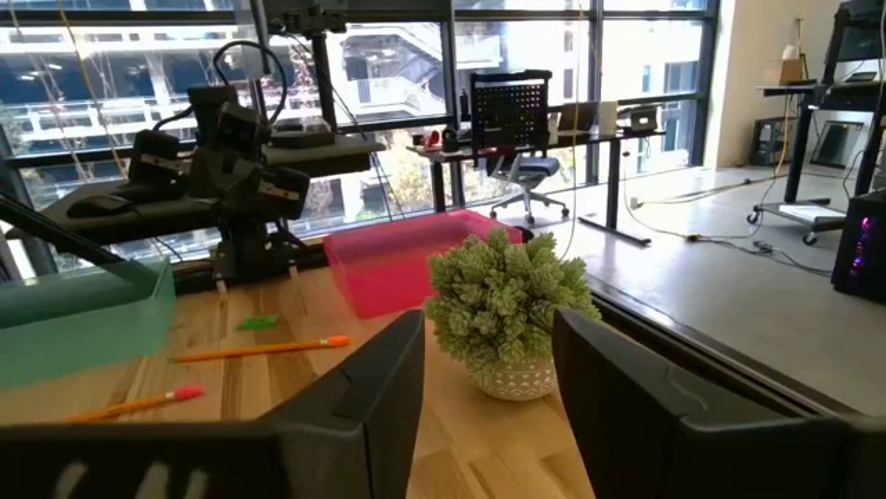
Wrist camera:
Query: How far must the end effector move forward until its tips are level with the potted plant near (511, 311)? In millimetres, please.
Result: Estimated 205 millimetres.
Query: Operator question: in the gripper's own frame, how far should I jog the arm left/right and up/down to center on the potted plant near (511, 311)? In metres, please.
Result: You'd move 0.034 metres to the right and 0.105 metres down.
